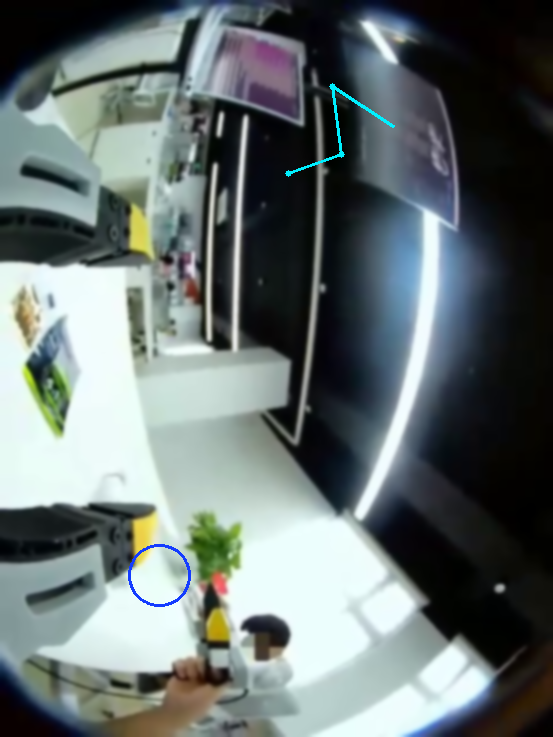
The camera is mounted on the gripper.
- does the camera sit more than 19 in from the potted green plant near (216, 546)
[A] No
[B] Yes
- B
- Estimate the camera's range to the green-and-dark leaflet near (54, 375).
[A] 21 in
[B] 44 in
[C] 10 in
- C
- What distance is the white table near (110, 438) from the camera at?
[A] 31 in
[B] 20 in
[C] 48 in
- B
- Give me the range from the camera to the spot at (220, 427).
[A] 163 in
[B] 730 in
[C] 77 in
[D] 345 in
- A
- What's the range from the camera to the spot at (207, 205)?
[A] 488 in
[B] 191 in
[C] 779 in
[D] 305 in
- B
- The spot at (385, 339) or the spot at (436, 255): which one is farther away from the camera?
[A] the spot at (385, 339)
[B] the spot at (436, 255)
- A
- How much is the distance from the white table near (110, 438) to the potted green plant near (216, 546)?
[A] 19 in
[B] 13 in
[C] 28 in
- C
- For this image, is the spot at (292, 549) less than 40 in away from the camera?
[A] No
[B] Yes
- A
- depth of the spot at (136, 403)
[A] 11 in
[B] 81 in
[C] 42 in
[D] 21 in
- C
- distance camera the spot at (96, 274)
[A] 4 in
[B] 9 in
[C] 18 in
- C
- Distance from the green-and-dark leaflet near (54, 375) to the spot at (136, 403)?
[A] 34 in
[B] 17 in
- A
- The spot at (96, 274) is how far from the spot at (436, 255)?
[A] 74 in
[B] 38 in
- A
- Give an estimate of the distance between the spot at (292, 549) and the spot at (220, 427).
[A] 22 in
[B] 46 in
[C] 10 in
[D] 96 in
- D
